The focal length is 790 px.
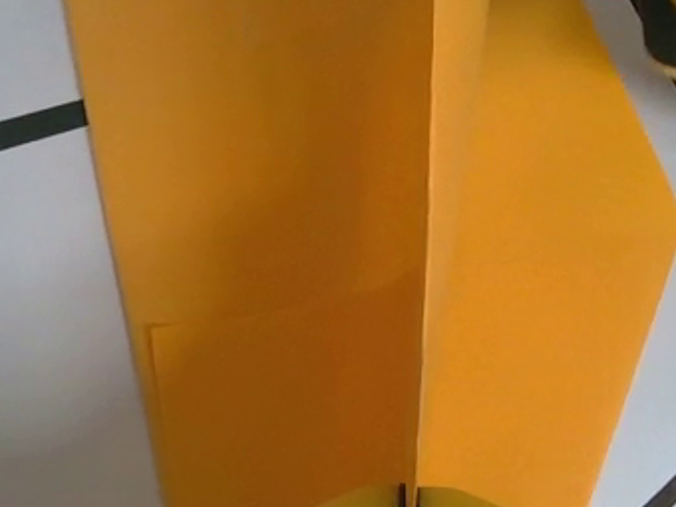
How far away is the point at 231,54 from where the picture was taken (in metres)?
0.13

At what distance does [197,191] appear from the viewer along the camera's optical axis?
4.62 inches

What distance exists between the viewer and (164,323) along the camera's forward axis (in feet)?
0.36

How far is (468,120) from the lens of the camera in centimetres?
13.9

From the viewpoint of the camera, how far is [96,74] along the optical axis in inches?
4.58

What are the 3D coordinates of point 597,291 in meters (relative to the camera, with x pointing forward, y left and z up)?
(0.143, -0.048, -0.007)

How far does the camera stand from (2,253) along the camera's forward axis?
0.344 ft

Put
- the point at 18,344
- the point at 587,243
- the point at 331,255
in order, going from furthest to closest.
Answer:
the point at 587,243 → the point at 331,255 → the point at 18,344

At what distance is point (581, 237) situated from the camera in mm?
144

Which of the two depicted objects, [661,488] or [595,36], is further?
[595,36]

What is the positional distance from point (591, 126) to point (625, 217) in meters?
0.02

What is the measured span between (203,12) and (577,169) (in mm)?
75

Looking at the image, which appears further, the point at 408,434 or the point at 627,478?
the point at 627,478

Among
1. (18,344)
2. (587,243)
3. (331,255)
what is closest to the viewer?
(18,344)

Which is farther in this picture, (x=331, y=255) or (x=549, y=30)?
(x=549, y=30)

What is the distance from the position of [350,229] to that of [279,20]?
0.04 metres

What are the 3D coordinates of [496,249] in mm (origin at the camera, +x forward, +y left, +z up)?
(137, -28, 1)

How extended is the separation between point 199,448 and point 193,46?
61 mm

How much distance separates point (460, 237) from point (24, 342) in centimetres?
7.0

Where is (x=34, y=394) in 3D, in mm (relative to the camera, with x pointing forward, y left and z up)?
(102, 38, -18)

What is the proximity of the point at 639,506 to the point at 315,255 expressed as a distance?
0.245 feet

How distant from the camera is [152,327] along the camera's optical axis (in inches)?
4.33

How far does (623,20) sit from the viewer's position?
0.570 feet
